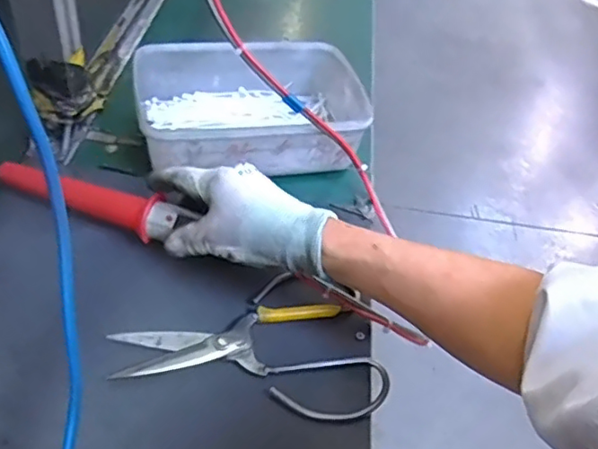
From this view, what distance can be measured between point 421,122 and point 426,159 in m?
0.156

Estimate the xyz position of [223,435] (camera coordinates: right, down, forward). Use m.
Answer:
(-0.051, 0.142, 0.398)

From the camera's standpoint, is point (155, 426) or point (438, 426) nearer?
point (155, 426)

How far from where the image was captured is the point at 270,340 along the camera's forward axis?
45.7cm

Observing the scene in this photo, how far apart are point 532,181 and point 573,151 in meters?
0.258

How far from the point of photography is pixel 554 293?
34.5 cm

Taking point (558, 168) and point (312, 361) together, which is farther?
point (558, 168)

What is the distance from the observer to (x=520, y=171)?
194.7 cm

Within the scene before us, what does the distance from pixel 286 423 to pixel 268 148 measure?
0.262 m

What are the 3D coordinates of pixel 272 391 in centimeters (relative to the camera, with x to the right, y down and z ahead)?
(-1.9, 12.0, 42.7)

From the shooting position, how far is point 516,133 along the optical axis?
216.2 centimetres

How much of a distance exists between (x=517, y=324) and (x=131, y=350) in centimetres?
27.0

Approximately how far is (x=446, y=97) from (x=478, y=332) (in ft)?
6.522

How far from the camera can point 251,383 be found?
0.429 m

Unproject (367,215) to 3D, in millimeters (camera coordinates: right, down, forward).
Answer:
(66, -9, 574)

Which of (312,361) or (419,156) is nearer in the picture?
(312,361)

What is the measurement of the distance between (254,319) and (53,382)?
150mm

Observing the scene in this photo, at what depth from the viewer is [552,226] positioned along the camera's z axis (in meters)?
1.755

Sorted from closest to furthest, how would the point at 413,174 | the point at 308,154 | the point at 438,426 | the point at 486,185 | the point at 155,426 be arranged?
1. the point at 155,426
2. the point at 308,154
3. the point at 438,426
4. the point at 486,185
5. the point at 413,174

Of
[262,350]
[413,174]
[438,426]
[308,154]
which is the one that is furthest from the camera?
[413,174]

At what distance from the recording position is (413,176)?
2.104 meters

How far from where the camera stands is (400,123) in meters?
2.179

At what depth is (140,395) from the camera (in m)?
0.411
